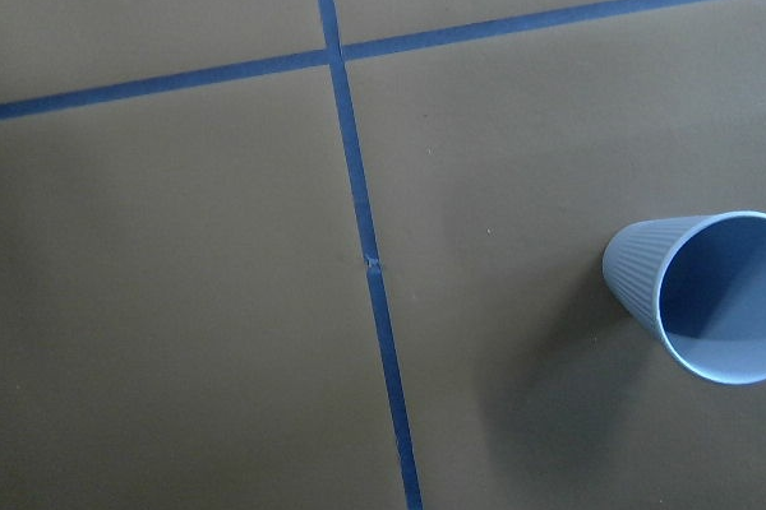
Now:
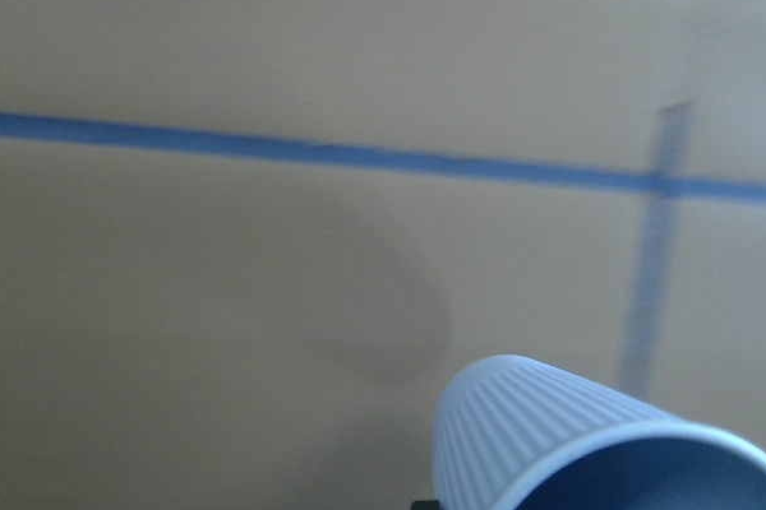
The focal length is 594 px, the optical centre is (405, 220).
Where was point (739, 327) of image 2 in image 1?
out of view
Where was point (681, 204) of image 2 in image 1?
out of view
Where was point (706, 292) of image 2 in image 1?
out of view
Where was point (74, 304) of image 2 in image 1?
[514, 155]
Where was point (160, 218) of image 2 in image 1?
[555, 93]
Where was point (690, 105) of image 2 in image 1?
out of view
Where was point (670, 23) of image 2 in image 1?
out of view
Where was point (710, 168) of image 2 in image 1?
out of view
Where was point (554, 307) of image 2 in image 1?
out of view
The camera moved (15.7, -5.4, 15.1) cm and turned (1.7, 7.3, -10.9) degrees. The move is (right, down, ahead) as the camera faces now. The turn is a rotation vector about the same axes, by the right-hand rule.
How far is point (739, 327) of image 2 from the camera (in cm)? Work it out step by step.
Match in image 1: out of view, so can't triangulate
Depth by eye ~ 27.8 cm
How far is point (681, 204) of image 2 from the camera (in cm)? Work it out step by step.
Match in image 1: out of view, so can't triangulate
Depth by eye ~ 27.0 cm
